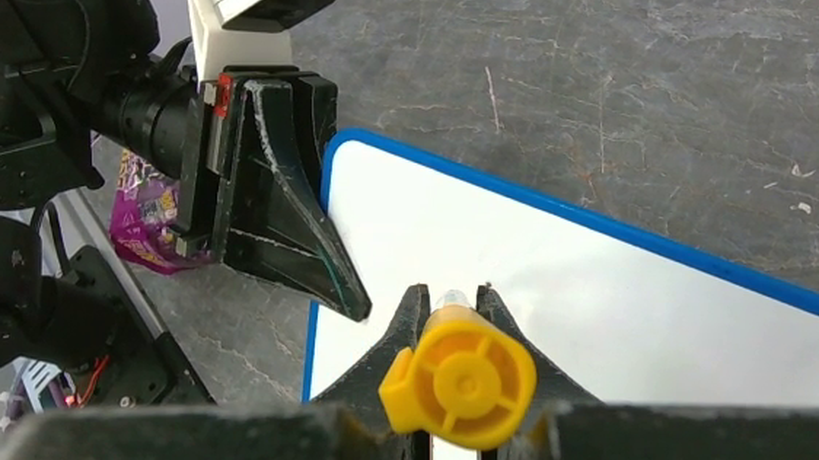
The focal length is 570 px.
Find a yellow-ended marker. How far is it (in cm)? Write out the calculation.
Position in the image: (464, 386)
Opposite edges: (426, 430), (505, 335)
Size in the image = √((505 − 426)² + (430 − 335)²) = 124 px
Physical size ≈ 1.5 cm
Distance = focal length × physical size / size in the image = 570 × 1.5 / 124 = 6.9 cm
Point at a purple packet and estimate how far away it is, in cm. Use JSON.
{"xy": [143, 211], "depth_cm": 42.5}
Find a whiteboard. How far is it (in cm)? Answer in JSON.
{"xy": [649, 319], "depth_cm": 20.9}
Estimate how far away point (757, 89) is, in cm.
37.7
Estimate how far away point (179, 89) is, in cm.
29.1
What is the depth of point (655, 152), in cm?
38.3
